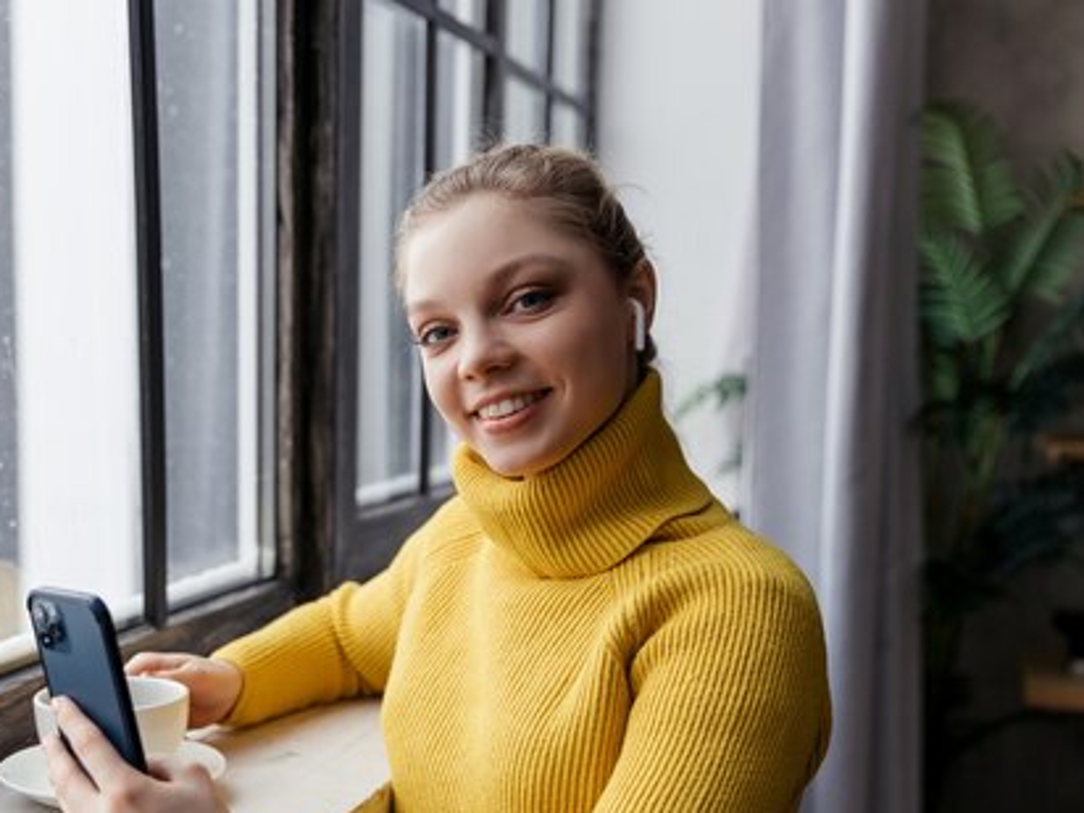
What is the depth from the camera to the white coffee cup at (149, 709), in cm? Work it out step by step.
Opposite edges: (33, 717), (188, 717)
Actual size across the view ~ 10.8 cm
Size in the image = 188 - 33 = 155 px
Focal length ~ 1440 px
Distance = focal length * actual size / size in the image = 1440 * 10.8 / 155 = 100.3 cm
